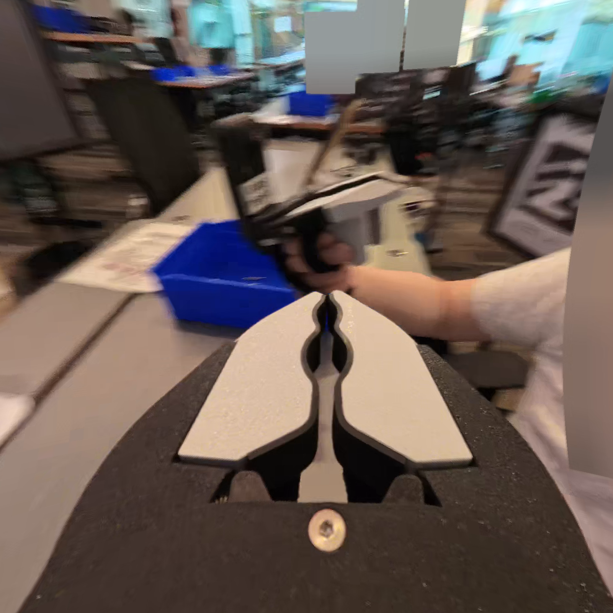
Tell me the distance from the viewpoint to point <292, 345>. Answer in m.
0.096m.

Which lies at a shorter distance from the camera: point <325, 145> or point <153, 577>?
Point <153, 577>.

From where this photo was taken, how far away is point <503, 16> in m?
4.388m.

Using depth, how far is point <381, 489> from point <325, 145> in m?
0.875m.

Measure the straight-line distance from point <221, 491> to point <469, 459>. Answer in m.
0.050m.

